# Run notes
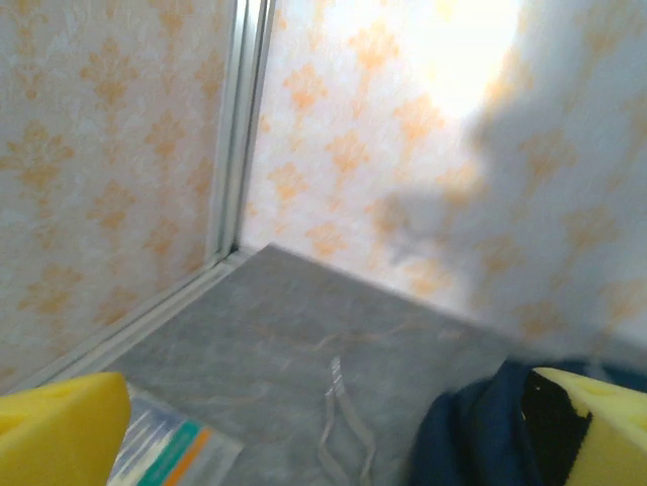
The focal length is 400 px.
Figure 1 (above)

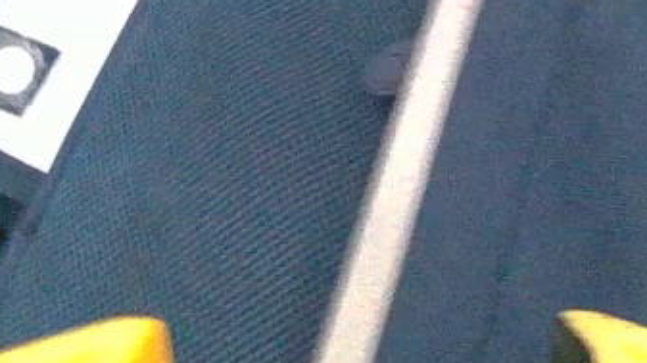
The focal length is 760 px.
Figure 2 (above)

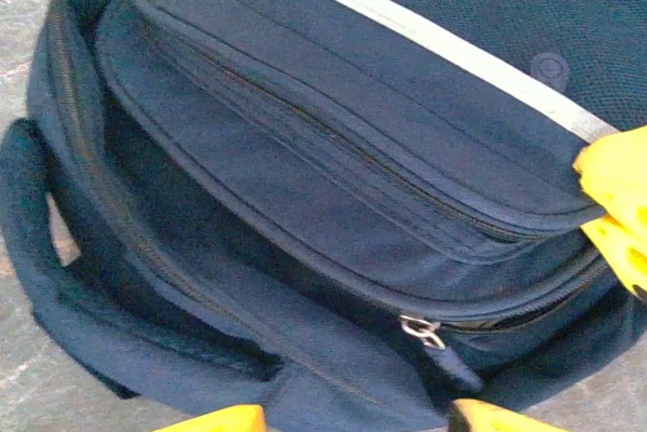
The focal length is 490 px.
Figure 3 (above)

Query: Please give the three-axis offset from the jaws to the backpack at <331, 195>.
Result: left: 0.009 meters, up: 0.010 meters, forward: 0.101 meters
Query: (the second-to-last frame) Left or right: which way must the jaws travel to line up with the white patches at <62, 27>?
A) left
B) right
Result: A) left
